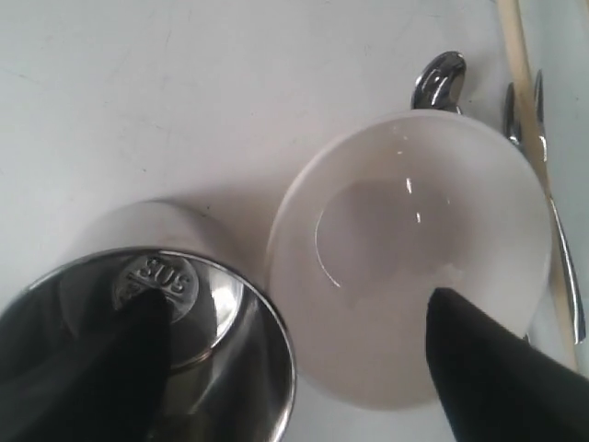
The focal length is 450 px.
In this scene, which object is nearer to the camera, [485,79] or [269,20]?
[269,20]

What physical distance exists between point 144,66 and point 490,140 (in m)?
0.138

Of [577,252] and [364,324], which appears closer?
[364,324]

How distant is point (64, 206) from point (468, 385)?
0.160 m

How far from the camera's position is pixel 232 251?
20.1cm

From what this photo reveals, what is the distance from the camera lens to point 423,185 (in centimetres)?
21.9

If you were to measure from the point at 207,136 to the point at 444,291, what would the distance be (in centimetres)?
12.1

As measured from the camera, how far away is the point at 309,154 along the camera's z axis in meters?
0.207

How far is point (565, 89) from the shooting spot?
238 mm

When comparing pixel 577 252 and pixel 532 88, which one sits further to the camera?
pixel 577 252

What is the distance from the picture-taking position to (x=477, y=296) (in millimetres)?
192

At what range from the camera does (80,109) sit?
18.1cm

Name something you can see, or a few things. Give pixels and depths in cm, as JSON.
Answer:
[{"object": "steel mug", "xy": [229, 314], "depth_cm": 20.5}]

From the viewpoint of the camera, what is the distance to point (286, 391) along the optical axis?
0.135 m

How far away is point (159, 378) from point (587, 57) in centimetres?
25.5

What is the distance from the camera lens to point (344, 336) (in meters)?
0.189

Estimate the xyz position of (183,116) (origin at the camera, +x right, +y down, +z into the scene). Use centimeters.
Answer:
(-4.6, -3.5, 19.1)

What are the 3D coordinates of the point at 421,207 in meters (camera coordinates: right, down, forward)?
(0.063, 0.003, 0.221)
